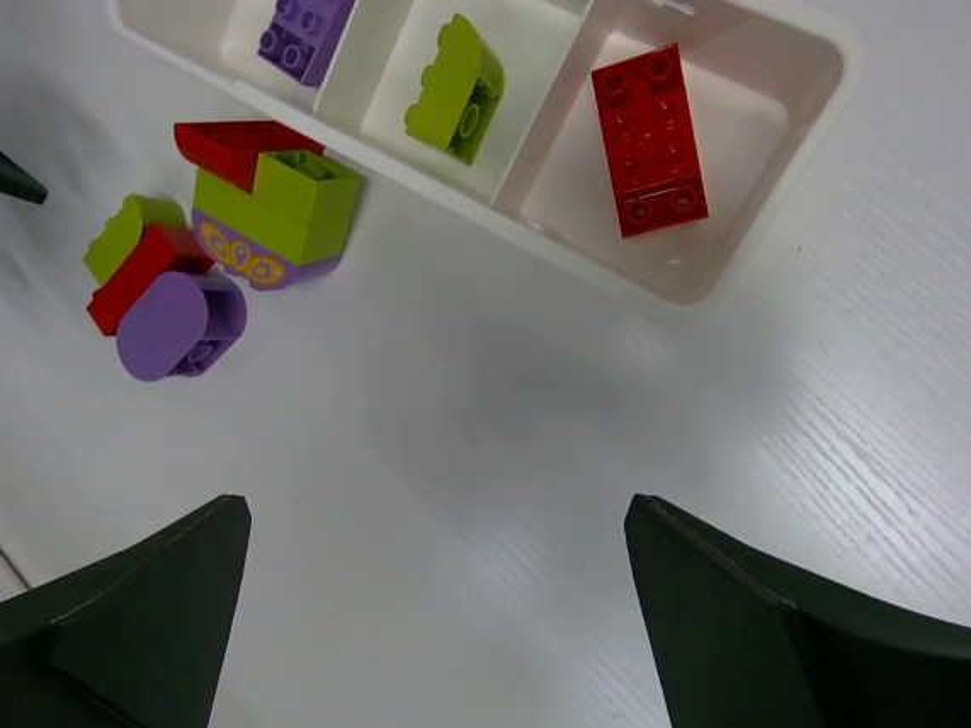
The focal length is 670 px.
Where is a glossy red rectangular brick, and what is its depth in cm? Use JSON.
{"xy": [645, 114], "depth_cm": 24.5}
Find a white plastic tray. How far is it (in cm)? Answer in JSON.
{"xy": [769, 67], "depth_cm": 22.8}
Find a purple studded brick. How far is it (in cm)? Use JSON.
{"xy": [187, 318], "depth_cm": 32.0}
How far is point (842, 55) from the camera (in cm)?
19.0
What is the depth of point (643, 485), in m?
0.285
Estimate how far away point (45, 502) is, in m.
0.414
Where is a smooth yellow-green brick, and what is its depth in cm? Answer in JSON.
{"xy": [141, 211], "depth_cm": 32.4}
